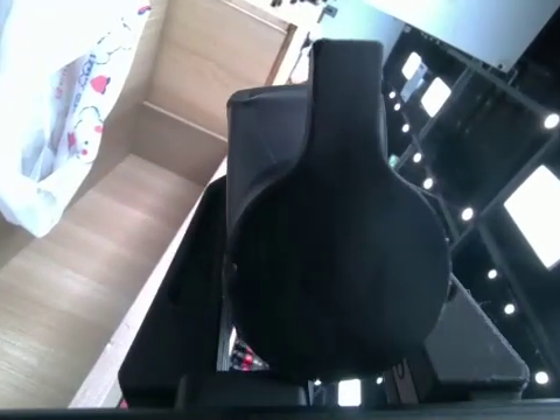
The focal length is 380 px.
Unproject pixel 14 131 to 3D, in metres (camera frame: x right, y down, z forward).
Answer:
(-0.293, -0.087, 0.403)

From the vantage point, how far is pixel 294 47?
2.725ft

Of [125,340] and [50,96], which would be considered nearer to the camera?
[125,340]

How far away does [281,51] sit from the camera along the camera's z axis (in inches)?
31.78

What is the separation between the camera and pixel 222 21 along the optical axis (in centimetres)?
78.9

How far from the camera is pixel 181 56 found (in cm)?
82.7

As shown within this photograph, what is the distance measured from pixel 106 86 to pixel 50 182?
16.2 centimetres

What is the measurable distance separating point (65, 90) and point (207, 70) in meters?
0.37

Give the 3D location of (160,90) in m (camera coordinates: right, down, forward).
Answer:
(-0.276, -0.276, 0.865)

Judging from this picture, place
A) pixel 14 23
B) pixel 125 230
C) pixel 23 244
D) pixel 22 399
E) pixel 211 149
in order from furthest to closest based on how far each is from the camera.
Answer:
pixel 211 149 → pixel 125 230 → pixel 23 244 → pixel 22 399 → pixel 14 23

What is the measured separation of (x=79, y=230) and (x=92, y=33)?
1.387ft

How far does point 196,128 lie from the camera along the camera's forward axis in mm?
874

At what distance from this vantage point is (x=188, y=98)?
2.855ft

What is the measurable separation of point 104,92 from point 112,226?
0.959ft

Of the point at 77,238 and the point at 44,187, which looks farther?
the point at 77,238

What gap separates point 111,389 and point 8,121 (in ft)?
0.98

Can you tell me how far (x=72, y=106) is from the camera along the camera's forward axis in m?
0.54

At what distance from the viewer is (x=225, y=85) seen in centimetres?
84.9

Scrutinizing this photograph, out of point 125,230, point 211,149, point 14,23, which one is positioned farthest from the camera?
point 211,149

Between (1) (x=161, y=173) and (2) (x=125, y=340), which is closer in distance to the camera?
(2) (x=125, y=340)

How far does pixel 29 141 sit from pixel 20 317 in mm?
258

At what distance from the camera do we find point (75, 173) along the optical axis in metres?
0.55

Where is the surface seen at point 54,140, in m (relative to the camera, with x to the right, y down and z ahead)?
(-0.340, -0.105, 0.556)
